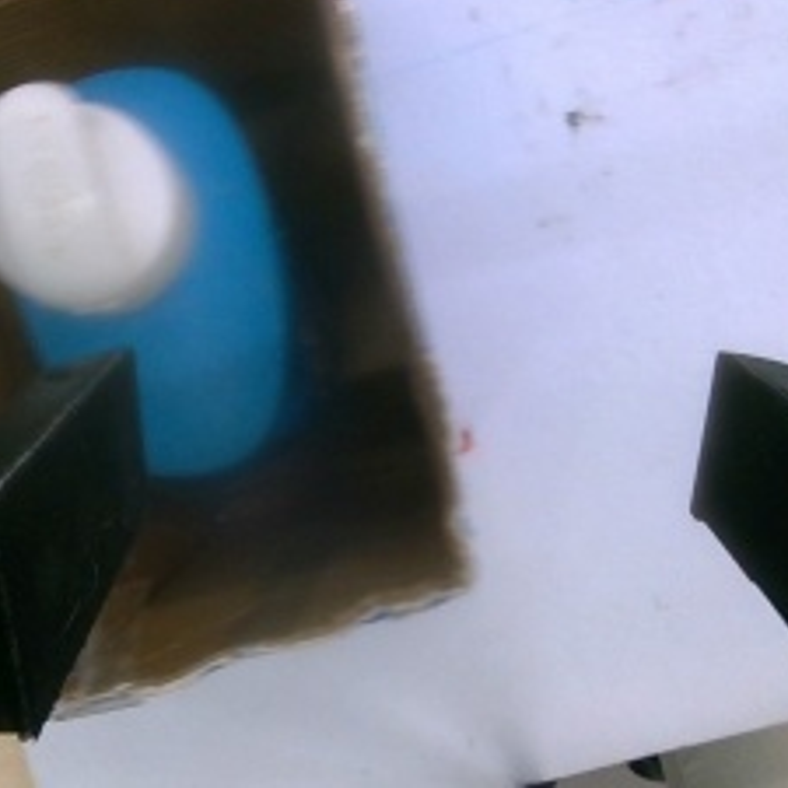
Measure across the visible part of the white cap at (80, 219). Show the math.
Actual size ≈ 3.2 cm
Edges: (71, 308), (94, 103)
Size in the image = √((94 − 71)² + (308 − 103)²) = 206 px
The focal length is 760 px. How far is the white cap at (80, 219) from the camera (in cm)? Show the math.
Distance from the camera = focal length × actual size / size in the image = 760 × 3.2 / 206 = 11.8 cm
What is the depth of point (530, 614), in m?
0.31
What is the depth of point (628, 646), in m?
0.31
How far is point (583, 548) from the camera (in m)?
0.31
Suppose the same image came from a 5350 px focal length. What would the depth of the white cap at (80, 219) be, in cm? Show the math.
Distance from the camera = focal length × actual size / size in the image = 5350 × 3.2 / 206 = 83.1 cm
